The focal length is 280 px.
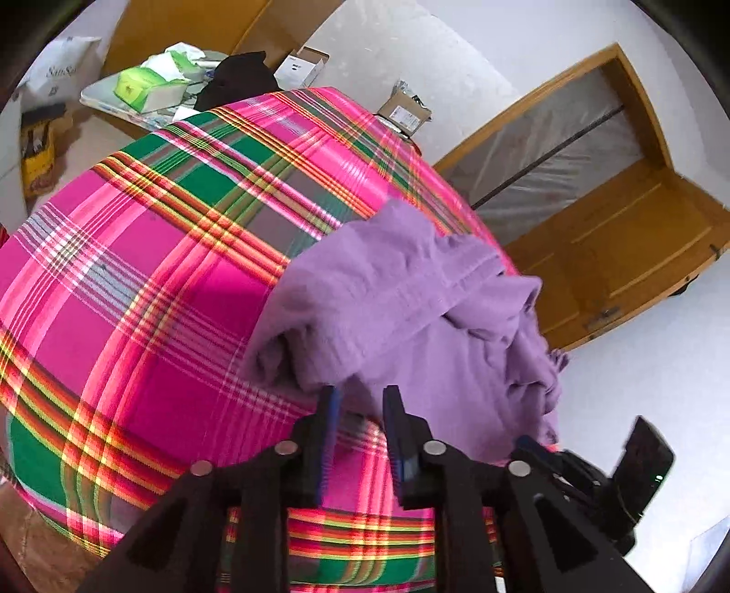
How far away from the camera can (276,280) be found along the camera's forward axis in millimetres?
162

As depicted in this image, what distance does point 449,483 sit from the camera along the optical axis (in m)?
0.063

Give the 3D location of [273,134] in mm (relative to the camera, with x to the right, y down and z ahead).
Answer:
(-90, -189, 227)

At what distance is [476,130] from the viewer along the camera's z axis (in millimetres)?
1051

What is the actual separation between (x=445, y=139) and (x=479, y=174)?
1.488ft

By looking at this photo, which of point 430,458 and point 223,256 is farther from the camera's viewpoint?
point 223,256

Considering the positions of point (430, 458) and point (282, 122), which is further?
point (282, 122)

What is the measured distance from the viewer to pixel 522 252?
1583mm

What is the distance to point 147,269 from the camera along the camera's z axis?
0.357 ft

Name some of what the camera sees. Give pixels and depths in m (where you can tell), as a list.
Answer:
- door (639, 247)
- woven plaid cloth cover (151, 283): 0.108 m

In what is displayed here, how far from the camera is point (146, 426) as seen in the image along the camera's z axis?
83 mm

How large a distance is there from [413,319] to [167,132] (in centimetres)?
24.3

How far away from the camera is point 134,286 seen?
0.331 feet

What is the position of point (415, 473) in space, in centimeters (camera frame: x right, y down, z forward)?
(1.6, 4.5, 7.3)

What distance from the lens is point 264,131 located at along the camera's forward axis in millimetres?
220

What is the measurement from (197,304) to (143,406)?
0.057 m

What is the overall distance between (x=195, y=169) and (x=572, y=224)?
1.890 metres

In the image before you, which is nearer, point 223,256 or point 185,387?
point 185,387
